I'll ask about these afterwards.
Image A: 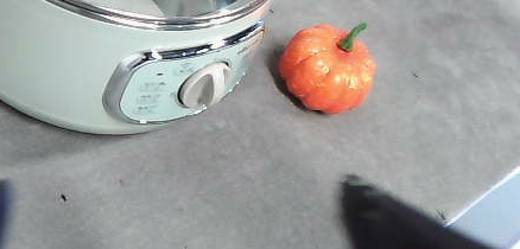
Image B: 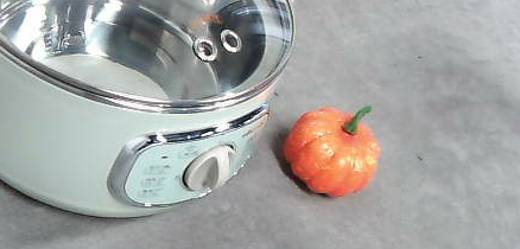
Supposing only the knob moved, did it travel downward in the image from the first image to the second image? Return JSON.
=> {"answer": "yes"}
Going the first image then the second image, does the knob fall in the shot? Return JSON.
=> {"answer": "yes"}
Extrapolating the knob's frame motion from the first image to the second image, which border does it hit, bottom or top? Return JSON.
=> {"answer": "bottom"}
